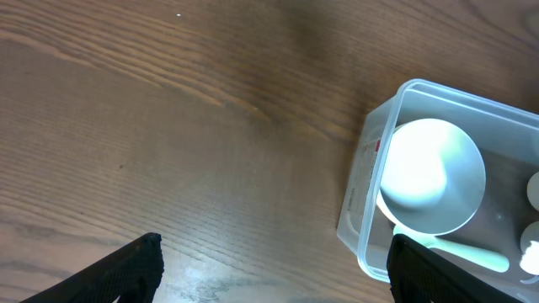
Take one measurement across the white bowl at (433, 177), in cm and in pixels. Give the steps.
Physical span ≈ 11.7 cm
Edges: (421, 231), (448, 122)
Span in pixels = √((448 - 421)² + (231 - 122)²) = 112 px
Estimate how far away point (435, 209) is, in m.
0.307
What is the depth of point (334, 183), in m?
0.335
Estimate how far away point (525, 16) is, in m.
0.377
